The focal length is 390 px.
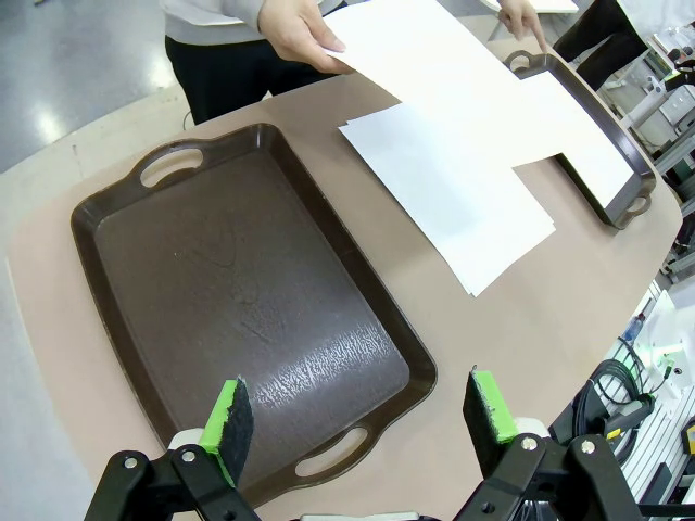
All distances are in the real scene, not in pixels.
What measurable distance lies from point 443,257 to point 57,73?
2130mm

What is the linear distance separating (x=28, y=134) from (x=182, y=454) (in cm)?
198.6

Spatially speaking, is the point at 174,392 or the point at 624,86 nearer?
the point at 174,392

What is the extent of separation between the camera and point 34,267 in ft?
1.231

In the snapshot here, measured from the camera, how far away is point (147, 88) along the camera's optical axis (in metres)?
1.532

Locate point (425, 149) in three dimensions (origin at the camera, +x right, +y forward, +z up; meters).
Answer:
(0.117, 0.554, 0.170)

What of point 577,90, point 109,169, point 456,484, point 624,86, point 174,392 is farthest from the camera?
point 624,86

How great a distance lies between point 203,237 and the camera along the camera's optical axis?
432 millimetres

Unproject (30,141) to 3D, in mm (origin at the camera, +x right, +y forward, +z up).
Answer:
(-1426, 1308, 558)

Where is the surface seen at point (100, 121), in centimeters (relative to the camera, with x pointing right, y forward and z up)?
(-108.4, 142.3, 63.6)

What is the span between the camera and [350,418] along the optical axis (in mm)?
393

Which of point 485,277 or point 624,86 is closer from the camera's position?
point 485,277

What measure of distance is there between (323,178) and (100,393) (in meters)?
0.374

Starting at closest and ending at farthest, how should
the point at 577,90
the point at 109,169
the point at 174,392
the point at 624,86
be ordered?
1. the point at 174,392
2. the point at 109,169
3. the point at 577,90
4. the point at 624,86

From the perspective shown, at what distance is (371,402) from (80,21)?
2571 millimetres

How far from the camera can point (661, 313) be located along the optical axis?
2.228 ft

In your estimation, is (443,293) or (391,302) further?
(443,293)

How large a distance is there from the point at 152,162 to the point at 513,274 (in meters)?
0.493

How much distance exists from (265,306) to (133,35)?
206.2cm

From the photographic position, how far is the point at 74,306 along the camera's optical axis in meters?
0.375

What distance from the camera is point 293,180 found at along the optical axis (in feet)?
1.560

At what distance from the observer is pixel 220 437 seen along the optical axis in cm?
10.0

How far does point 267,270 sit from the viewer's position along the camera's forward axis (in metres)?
0.434
